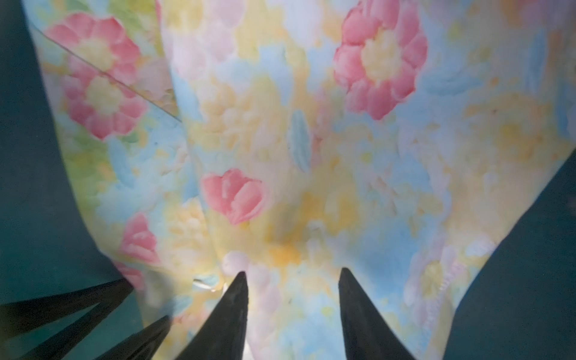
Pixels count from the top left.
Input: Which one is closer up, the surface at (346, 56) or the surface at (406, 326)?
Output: surface at (346, 56)
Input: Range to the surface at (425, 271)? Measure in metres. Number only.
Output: 0.13
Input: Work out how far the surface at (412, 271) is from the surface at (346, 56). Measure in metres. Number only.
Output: 0.13
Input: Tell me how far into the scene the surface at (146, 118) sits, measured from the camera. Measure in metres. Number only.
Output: 0.12
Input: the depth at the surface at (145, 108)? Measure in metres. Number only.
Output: 0.12
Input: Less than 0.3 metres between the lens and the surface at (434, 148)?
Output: Yes.
